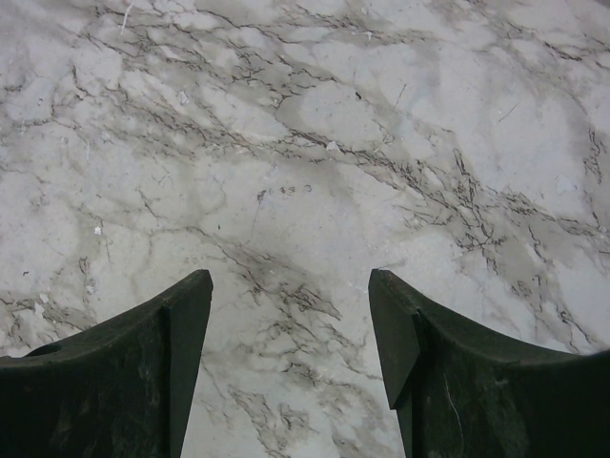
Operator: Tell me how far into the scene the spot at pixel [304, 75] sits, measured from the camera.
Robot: The spot at pixel [304, 75] is at a depth of 28.9cm.
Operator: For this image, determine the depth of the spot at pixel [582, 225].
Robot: The spot at pixel [582, 225] is at a depth of 28.0cm.
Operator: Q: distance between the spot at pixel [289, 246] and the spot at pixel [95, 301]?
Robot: The Euclidean distance from the spot at pixel [289, 246] to the spot at pixel [95, 301] measures 15.8cm.
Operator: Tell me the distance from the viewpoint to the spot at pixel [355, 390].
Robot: The camera sees the spot at pixel [355, 390] at a depth of 28.3cm.
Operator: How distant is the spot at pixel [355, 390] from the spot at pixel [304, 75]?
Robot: The direct distance between the spot at pixel [304, 75] and the spot at pixel [355, 390] works out to 24.4cm.
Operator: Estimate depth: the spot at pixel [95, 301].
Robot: The spot at pixel [95, 301] sits 29.1cm from the camera.
